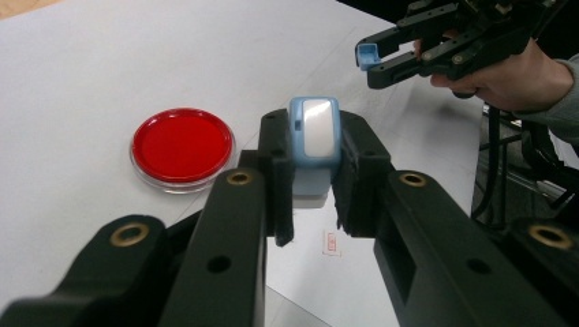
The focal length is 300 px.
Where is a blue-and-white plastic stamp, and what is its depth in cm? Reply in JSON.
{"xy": [314, 111], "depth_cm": 10.1}
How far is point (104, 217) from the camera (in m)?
0.200
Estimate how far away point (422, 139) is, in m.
0.309
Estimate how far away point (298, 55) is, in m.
0.364
